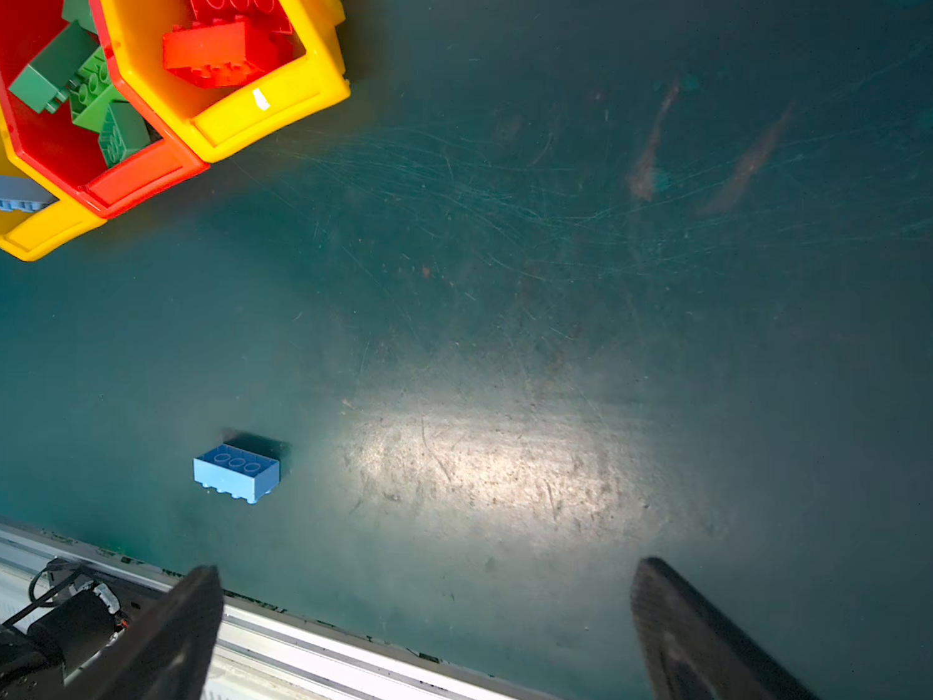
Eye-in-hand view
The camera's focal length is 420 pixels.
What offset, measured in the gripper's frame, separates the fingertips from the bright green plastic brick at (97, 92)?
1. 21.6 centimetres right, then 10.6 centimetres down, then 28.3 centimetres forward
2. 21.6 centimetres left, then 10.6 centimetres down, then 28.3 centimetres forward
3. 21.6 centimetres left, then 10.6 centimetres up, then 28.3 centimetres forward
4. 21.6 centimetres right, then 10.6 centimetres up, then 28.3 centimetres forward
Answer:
3. 21.6 centimetres left, then 10.6 centimetres up, then 28.3 centimetres forward
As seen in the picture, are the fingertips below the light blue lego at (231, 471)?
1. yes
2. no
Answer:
1. yes
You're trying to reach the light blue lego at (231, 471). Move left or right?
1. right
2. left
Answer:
2. left
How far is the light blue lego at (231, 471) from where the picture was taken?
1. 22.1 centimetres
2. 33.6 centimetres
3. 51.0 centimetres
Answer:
2. 33.6 centimetres
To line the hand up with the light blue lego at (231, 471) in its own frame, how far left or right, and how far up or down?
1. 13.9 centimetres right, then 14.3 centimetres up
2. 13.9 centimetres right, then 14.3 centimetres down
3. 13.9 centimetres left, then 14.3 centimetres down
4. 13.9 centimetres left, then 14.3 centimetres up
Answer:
3. 13.9 centimetres left, then 14.3 centimetres down
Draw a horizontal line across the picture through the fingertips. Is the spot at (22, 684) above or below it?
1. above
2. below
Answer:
2. below
